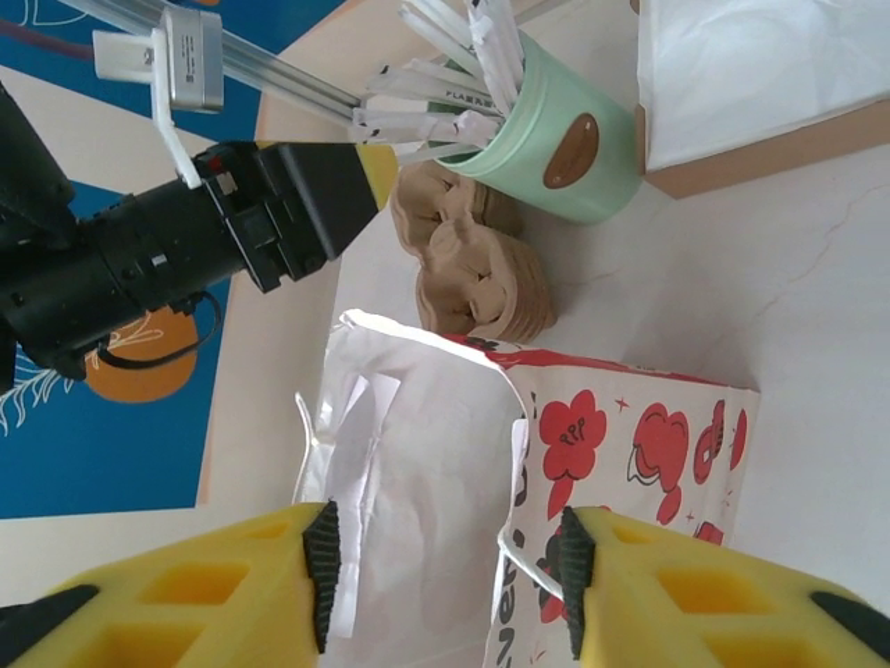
If the photo were rotated 360 degrees, which side would the pale green cup end up on, left or right?
(A) left (B) right
B
A vertical line starts at the photo's centre and slides sideways. To cross the pale green cup before reaching a side edge, which way should it slide, right or left?
(A) left (B) right
B
